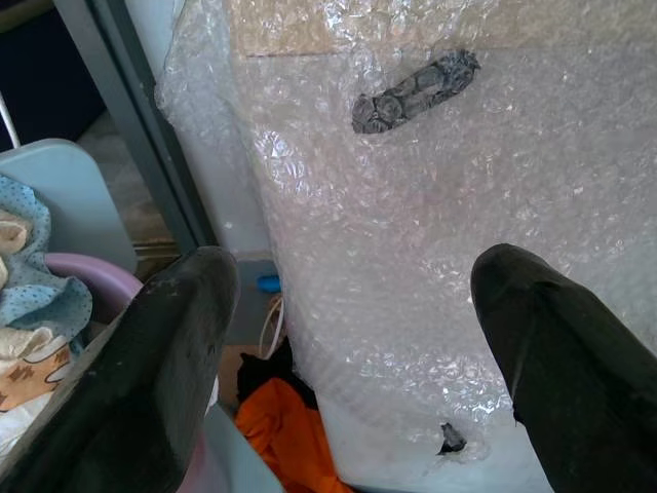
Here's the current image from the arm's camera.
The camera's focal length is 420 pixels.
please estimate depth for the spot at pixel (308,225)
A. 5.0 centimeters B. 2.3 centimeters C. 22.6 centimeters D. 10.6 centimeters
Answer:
C
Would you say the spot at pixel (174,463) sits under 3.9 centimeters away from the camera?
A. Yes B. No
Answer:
B
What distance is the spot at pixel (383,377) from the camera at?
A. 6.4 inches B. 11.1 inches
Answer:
B
